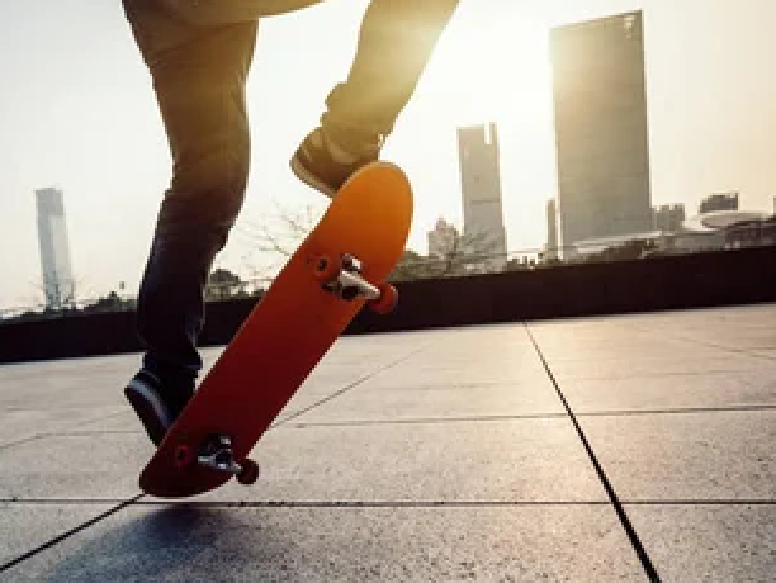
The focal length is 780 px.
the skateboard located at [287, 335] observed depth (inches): 56.2
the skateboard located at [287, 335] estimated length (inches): 28.3
